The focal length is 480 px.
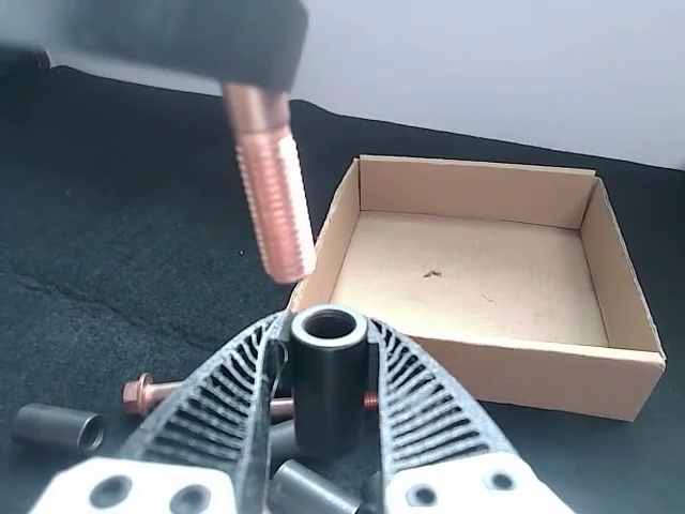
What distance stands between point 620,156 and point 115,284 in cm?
39.5

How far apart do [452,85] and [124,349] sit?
12.97 inches

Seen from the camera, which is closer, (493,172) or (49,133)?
(493,172)

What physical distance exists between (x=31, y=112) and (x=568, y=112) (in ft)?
1.830

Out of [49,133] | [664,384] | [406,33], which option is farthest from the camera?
[49,133]

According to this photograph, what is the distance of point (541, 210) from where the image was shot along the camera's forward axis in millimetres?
321

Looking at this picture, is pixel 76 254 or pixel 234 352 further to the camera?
pixel 76 254

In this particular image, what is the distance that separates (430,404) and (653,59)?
0.364m

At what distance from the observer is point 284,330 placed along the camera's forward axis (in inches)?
4.74

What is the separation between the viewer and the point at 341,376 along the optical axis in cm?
11.6

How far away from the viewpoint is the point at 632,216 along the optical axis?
1.127 ft

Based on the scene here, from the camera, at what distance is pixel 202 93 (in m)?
0.568

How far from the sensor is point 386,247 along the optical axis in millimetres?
324

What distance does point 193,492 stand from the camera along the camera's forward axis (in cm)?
7.3

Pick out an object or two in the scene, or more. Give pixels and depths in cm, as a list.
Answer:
- loose bolt (145, 393): 22.8 cm
- black sleeve (329, 375): 11.6 cm
- open cardboard box (471, 258): 31.3 cm

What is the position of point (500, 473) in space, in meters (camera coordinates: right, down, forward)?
(0.026, 0.035, 0.077)

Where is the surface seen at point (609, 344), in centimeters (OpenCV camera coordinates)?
(13.8, 4.8, 24.8)

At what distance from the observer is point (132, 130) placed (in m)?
0.502
